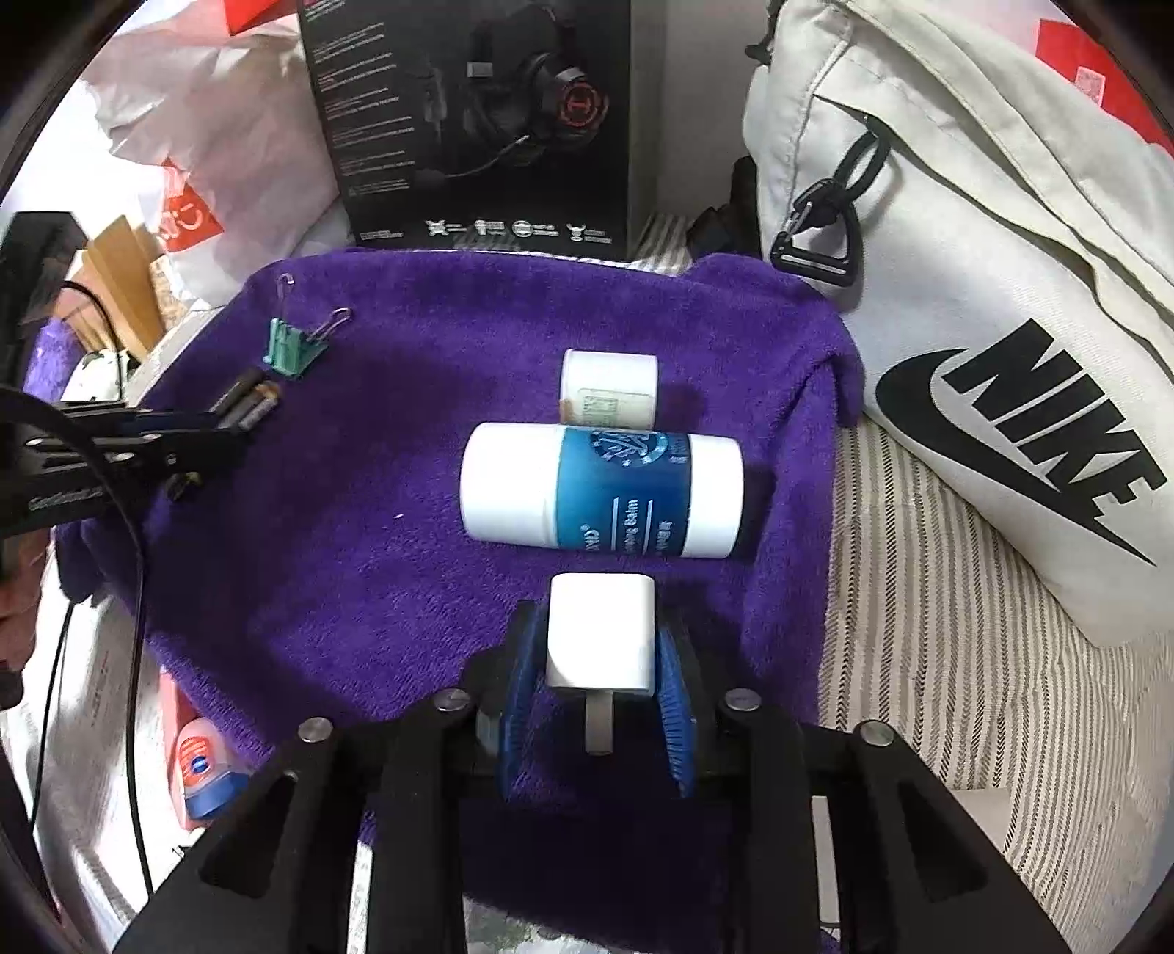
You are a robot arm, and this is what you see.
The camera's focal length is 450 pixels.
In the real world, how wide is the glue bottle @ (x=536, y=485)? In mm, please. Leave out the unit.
32

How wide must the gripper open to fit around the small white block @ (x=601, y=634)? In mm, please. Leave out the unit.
25

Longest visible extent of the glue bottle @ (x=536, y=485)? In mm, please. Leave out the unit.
75

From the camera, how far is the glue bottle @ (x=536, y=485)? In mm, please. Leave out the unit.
116

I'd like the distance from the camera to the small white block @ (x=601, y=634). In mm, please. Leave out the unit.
102

